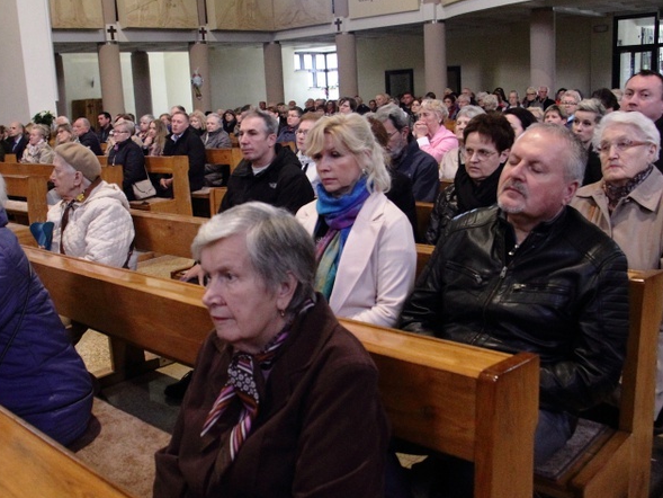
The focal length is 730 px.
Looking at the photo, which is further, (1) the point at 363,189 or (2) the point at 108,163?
(2) the point at 108,163

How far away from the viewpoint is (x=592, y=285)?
6.81ft

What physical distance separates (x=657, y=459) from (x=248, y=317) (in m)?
2.21

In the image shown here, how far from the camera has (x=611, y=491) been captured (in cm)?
213

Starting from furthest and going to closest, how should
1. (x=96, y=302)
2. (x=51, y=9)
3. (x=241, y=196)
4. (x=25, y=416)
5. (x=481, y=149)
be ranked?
(x=51, y=9), (x=241, y=196), (x=481, y=149), (x=96, y=302), (x=25, y=416)

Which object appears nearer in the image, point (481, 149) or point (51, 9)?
point (481, 149)

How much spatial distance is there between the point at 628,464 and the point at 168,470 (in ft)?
4.54

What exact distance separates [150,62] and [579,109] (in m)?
22.6

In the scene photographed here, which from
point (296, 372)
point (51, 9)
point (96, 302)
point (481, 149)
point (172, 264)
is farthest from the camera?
point (51, 9)

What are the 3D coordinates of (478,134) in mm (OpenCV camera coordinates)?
(698, -541, 3483)

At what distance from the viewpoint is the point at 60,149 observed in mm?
3570

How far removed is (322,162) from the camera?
2.69 m

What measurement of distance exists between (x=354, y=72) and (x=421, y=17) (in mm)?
2640

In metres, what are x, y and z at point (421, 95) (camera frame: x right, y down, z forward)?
(2.82, -4.82, 22.99)

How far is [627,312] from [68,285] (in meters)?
2.11

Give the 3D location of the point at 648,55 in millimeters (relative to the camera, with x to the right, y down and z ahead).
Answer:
(7723, -4701, 18112)

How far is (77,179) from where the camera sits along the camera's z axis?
364 cm

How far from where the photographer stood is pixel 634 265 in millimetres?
2819

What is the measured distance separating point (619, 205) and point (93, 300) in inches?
82.2

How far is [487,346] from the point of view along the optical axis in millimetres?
2207

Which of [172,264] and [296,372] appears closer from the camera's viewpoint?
[296,372]

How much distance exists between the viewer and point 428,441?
170 centimetres

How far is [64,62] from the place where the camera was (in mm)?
23005
